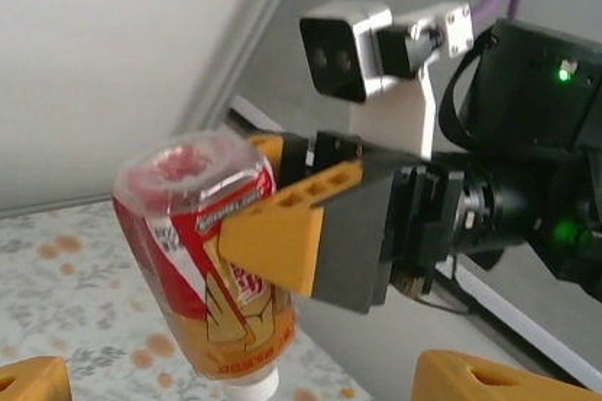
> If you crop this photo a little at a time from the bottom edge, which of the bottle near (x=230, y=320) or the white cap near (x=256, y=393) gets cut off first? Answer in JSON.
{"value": "the white cap"}
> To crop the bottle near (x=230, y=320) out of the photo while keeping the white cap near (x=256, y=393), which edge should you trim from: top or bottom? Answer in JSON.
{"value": "top"}
